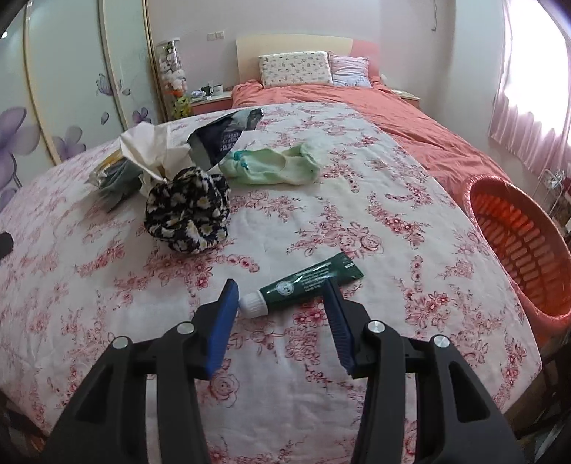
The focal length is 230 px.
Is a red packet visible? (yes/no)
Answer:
no
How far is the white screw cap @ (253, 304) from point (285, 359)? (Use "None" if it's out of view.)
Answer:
36 mm
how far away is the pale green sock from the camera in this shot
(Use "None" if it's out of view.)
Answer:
242 mm
